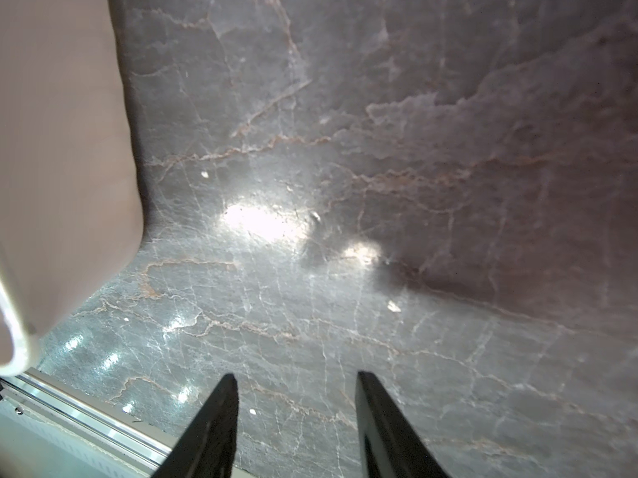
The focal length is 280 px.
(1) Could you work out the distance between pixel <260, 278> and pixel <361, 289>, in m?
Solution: Close to 0.047m.
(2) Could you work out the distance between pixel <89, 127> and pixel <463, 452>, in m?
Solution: Close to 0.211m.
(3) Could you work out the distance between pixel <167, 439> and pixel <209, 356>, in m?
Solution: Close to 0.139m.
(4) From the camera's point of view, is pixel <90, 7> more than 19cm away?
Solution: No
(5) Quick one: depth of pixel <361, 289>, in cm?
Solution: Approximately 12.1cm.
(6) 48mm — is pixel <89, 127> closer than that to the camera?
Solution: No
